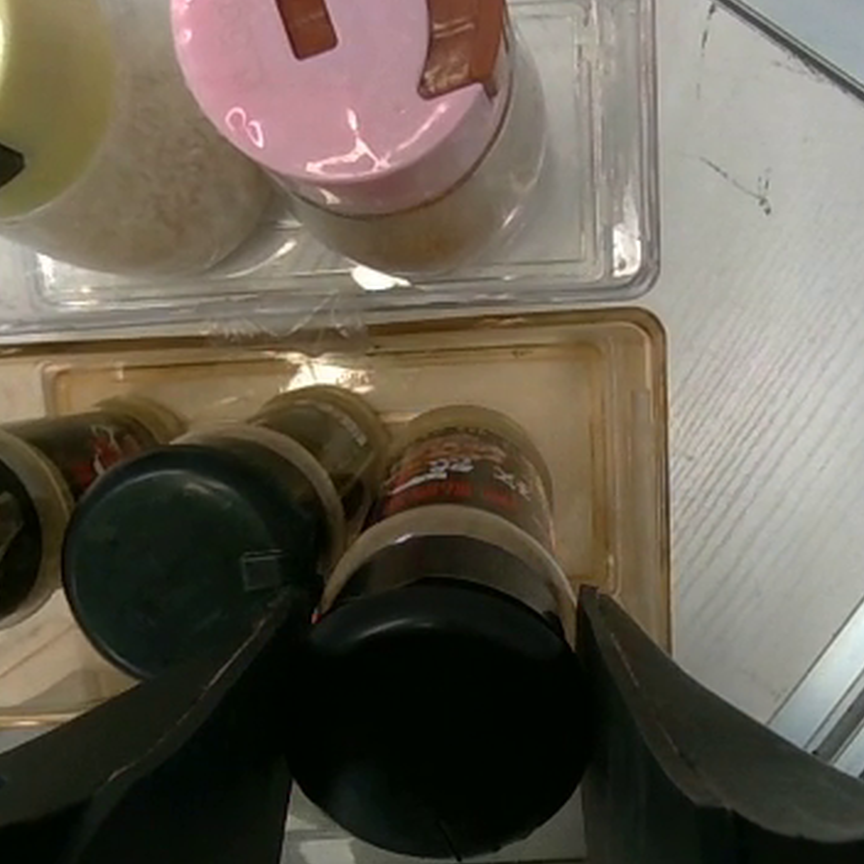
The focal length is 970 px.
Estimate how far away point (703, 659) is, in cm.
26.1
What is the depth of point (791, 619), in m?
0.259
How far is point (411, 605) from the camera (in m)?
0.120
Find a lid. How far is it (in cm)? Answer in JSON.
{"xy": [185, 543], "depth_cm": 14.8}
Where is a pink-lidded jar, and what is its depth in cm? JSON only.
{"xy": [349, 47], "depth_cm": 13.1}
